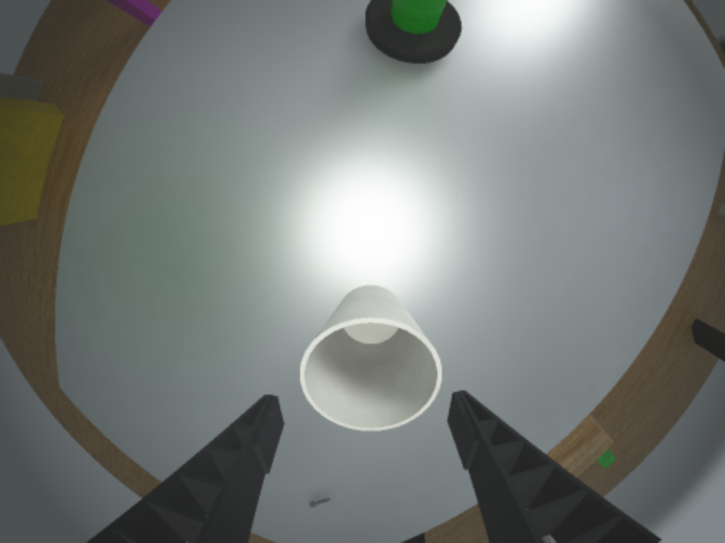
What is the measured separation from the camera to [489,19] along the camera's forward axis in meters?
0.190

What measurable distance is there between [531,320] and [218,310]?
33.9cm

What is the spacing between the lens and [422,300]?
267 millimetres

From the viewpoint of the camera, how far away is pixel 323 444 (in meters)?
0.322

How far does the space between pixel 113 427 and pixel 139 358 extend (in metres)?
0.282

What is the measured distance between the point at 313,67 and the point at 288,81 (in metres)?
0.027

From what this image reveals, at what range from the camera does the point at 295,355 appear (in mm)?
287

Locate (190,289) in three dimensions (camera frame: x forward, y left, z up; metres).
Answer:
(0.272, 0.188, -0.019)

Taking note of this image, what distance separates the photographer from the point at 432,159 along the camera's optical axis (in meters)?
0.234

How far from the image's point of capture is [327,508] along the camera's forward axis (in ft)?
1.213

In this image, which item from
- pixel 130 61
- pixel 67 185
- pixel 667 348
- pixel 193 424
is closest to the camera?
pixel 130 61

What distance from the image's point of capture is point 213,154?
0.236 meters

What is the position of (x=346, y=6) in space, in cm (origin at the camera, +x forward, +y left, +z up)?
(19.4, 1.6, 26.2)

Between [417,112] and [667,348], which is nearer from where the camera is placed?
[417,112]

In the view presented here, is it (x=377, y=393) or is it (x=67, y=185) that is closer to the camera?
(x=377, y=393)

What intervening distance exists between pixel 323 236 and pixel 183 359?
241mm

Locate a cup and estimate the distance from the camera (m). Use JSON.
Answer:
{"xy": [370, 364], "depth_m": 0.247}

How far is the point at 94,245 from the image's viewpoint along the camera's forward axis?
26.3 cm
